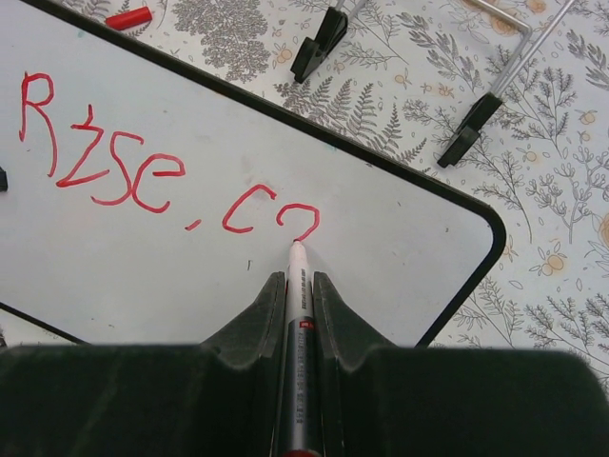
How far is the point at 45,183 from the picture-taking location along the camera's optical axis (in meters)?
0.20

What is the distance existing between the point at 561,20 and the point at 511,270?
0.842 feet

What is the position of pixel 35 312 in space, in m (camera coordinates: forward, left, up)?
(0.241, 0.175, -0.052)

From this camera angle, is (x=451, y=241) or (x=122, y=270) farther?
(x=122, y=270)

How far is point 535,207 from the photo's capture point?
312 millimetres

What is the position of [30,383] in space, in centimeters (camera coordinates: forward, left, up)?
(3.2, 2.4, -1.3)

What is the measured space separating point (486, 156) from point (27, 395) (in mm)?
353

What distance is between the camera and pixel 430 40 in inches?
13.89

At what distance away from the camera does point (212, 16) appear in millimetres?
361

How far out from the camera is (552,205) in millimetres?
313

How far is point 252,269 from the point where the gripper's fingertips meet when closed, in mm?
56

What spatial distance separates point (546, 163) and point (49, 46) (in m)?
0.36

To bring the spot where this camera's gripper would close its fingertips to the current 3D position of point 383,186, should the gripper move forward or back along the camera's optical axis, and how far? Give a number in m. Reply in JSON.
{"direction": "forward", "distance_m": 0.020}

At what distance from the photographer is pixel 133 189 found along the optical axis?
196 mm

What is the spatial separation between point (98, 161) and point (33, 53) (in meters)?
0.06

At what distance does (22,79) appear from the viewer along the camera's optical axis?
18.4 centimetres

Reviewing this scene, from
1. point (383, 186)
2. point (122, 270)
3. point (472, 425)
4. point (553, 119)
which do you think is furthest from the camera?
point (553, 119)

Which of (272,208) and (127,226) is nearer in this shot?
(272,208)

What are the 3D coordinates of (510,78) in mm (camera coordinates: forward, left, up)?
(338, -188, 141)

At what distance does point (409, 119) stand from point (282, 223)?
0.20 meters

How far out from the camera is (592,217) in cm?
31.0

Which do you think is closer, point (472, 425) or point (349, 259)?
point (472, 425)

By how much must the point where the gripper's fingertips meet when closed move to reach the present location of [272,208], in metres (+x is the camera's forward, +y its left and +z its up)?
(0.034, 0.014, 0.031)

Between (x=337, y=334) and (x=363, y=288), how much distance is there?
0.10m

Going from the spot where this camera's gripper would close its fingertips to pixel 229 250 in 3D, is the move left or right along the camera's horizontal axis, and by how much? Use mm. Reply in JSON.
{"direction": "left", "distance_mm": 38}

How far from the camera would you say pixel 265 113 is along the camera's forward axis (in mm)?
167

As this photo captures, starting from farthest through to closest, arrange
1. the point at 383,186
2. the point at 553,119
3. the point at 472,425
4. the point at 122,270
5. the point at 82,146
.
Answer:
the point at 553,119 → the point at 122,270 → the point at 82,146 → the point at 383,186 → the point at 472,425
